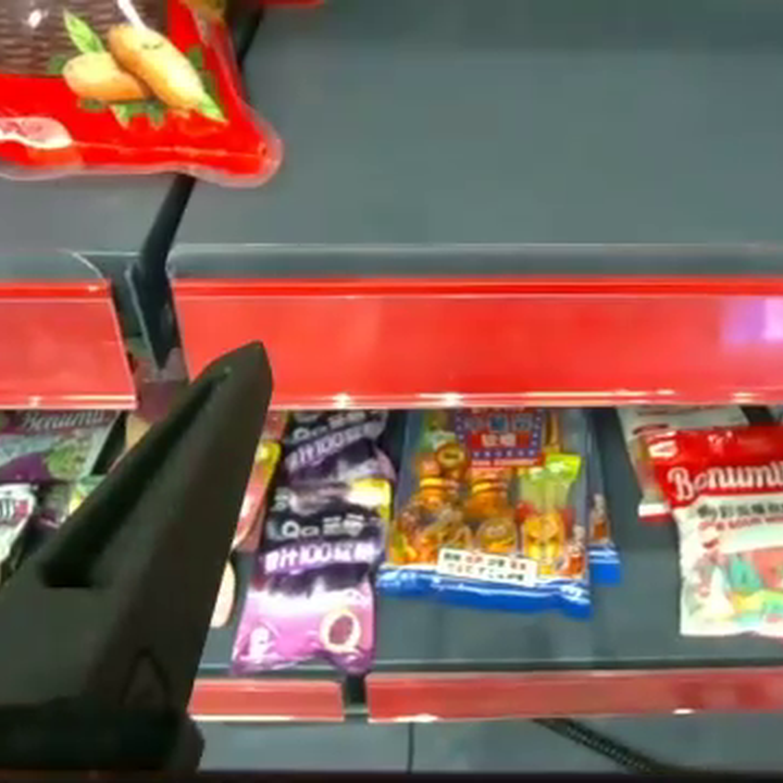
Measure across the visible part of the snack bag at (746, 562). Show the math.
True size: about 16.8 cm
Endpoints: (722, 429), (760, 635)
Size in the image = sqrt((760 - 722)^2 + (635 - 429)^2) = 209 px
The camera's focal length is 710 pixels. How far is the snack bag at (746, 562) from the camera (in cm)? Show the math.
Depth = focal length * true size / size in the image = 710 * 16.8 / 209 = 57.1 cm
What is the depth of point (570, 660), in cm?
51.4
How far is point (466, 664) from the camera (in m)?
0.511
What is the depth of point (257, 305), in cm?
20.3
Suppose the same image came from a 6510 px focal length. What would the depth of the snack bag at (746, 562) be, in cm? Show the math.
Depth = focal length * true size / size in the image = 6510 * 16.8 / 209 = 523.3 cm
